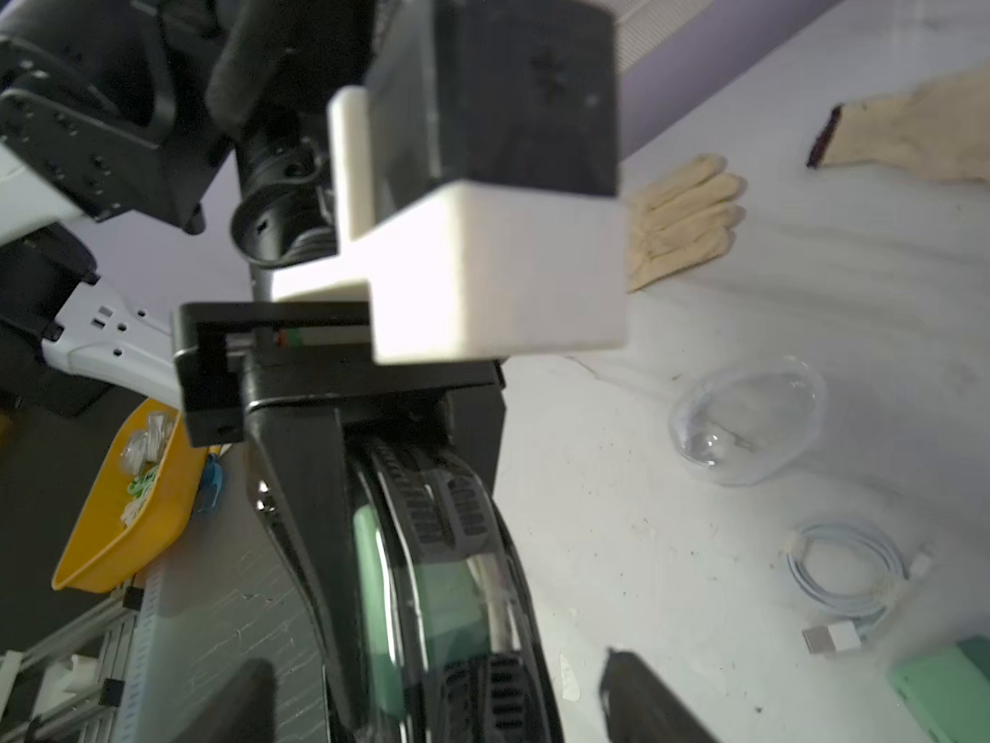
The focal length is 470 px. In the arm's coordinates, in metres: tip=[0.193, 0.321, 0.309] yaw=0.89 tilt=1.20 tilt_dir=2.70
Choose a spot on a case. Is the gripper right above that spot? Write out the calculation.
Case: at (448, 717)
Spot straight below the gripper: (477, 698)
Gap right in the image ~ -0.006 m
Gap up in the image ~ -0.004 m
Image right, in the arm's axes = (cos(yaw), sin(yaw)) = (cos(0.89), sin(0.89)) = (0.629, 0.777)
Image up, in the arm's axes = (-sin(yaw), cos(yaw)) = (-0.777, 0.629)
Move = gap right * image right + gap up * image up = -0.006 * (0.629, 0.777) + (-0.004) * (-0.777, 0.629) = (-0.001, -0.007) m
New position = tip + move = (0.193, 0.321) + (-0.001, -0.007) = (0.192, 0.314) m
Length of the move = sqrt((-0.001)**2 + (-0.007)**2) = 0.007 m
Lined up (within 0.02 m)? 0.007 < 0.02, so yes
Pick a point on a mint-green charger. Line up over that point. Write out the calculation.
Mint-green charger: at (972, 699)
Spot straight below the gripper: (477, 698)
Gap right in the image ~ 0.143 m
Gap up in the image ~ 0.024 m
Image right, in the arm's axes = (cos(yaw), sin(yaw)) = (cos(0.89), sin(0.89)) = (0.629, 0.777)
Image up, in the arm's axes = (-sin(yaw), cos(yaw)) = (-0.777, 0.629)
Move = gap right * image right + gap up * image up = 0.143 * (0.629, 0.777) + 0.024 * (-0.777, 0.629) = (0.071, 0.126) m
New position = tip + move = (0.193, 0.321) + (0.071, 0.126) = (0.264, 0.447) m
Length of the move = sqrt(0.071**2 + 0.126**2) = 0.145 m
Lined up before the move (within 0.02 m)? 0.145 >= 0.02, so no
